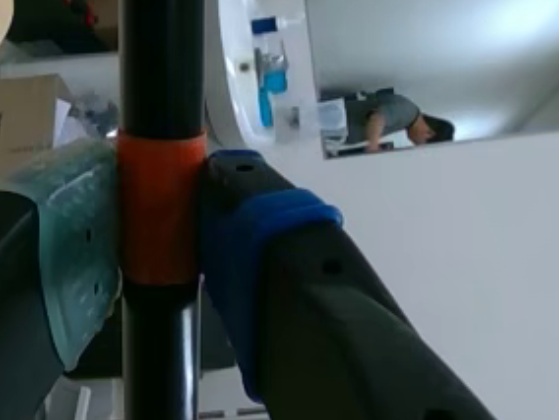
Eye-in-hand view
<question>What's the length of the vector from the spot at pixel column 280, row 83 to the spot at pixel column 306, row 66 in feet?</question>
<answer>0.4 feet</answer>
<question>Give me the depth of the spot at pixel column 101, row 105. Answer in feet.</question>
<answer>7.5 feet</answer>
<question>i need the depth for the spot at pixel column 286, row 150
Answer in feet.</question>
<answer>8.2 feet</answer>
<question>Looking at this photo, what's the depth of the spot at pixel column 280, row 83 in feet?</question>
<answer>8.2 feet</answer>
<question>How far away from the viewer does the spot at pixel column 306, row 66 sit in feet?</question>
<answer>8.3 feet</answer>
<question>what's the real distance the spot at pixel column 329, row 12 to the spot at pixel column 465, row 162
Answer in feet.</question>
<answer>2.2 feet</answer>
<question>camera to the spot at pixel column 398, row 211 distance pls
Answer in feet.</question>
<answer>8.0 feet</answer>
<question>Find the distance between the spot at pixel column 465, row 162 and the camera. Answer in feet.</question>
<answer>8.0 feet</answer>
